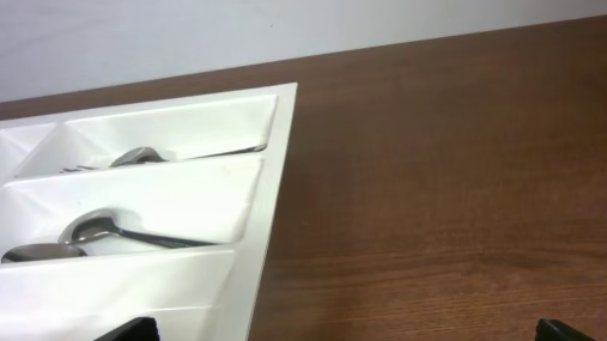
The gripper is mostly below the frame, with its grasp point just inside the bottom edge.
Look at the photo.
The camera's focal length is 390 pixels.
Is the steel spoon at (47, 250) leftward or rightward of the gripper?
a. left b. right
a
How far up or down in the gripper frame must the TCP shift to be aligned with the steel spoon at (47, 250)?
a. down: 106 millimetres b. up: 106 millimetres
a
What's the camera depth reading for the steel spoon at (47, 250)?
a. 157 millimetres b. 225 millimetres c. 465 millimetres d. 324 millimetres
d
